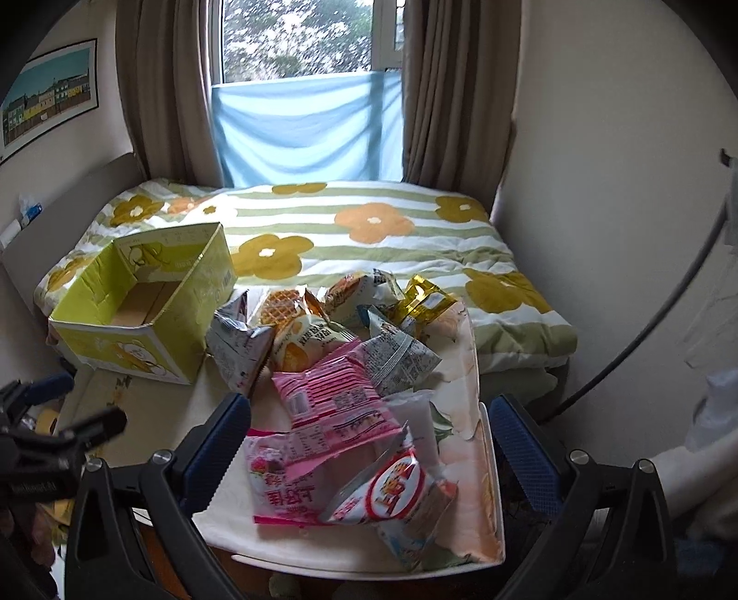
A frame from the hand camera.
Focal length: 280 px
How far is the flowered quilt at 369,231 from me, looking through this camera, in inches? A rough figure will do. 37
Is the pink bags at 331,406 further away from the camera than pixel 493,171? No
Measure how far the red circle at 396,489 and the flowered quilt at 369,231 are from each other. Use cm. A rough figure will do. 87
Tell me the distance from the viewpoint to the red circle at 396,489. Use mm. 194
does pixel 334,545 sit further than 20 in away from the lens No
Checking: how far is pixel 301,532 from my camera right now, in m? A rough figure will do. 0.22
